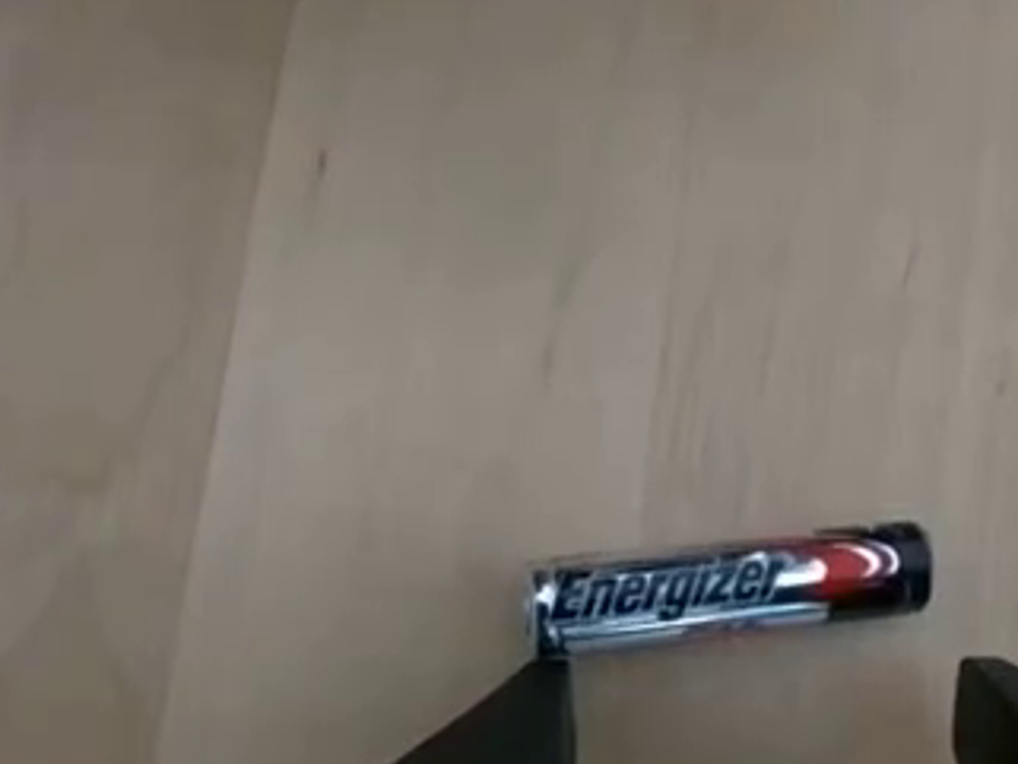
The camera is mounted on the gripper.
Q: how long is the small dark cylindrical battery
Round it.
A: Measured end to end, the small dark cylindrical battery is approximately 4 cm.
